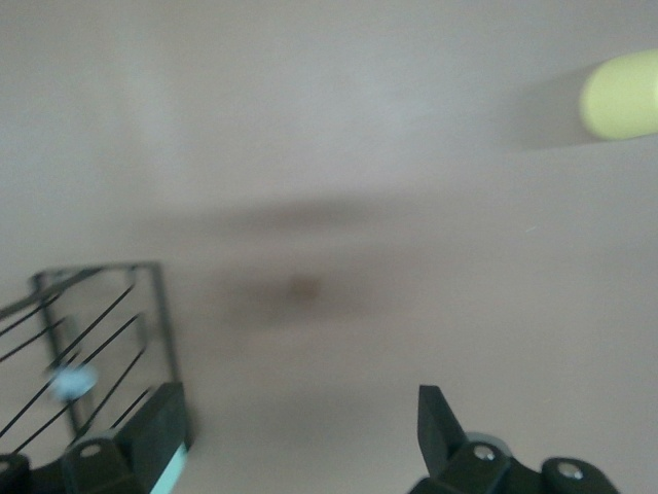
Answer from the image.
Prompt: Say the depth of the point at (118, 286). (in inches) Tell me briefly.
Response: The depth of the point at (118, 286) is 17 in.

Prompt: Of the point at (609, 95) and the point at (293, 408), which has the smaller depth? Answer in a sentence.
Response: Comparing the point at (609, 95) with the point at (293, 408), the nearer to the camera is the point at (609, 95).

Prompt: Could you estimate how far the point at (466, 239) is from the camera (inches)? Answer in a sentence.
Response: The distance from the camera to the point at (466, 239) comes out to 16 in.

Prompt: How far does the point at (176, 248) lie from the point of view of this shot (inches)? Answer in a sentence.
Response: Relative to the camera, the point at (176, 248) sits at a depth of 16 in.

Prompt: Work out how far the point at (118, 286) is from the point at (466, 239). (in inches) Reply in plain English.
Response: Straight-line distance, the point at (118, 286) to the point at (466, 239): 14 in.

